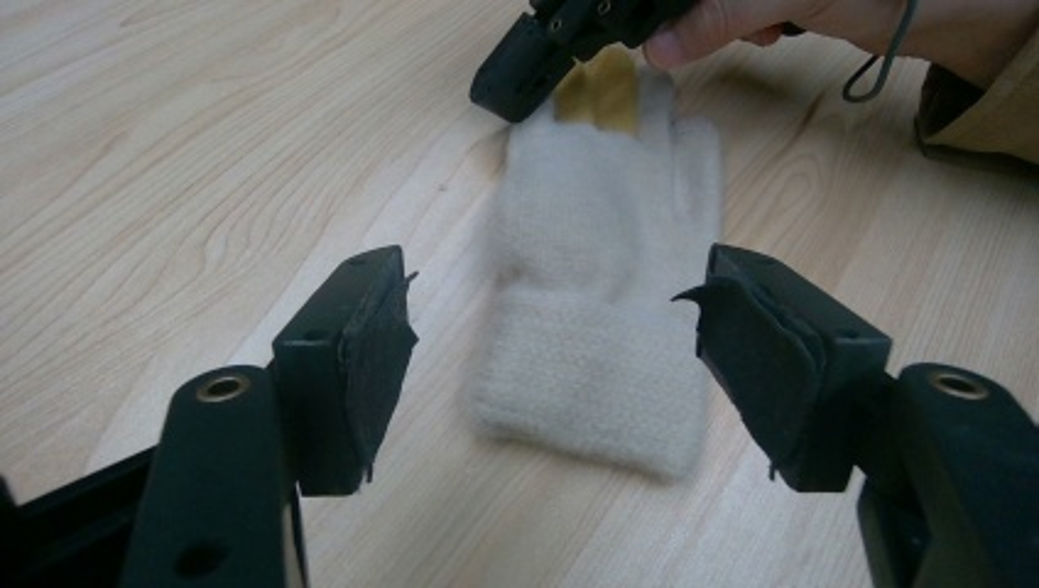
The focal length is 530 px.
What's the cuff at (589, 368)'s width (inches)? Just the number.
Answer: 2.0
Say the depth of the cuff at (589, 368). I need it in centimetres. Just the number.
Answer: 17.2
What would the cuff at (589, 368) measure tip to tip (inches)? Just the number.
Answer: 2.9
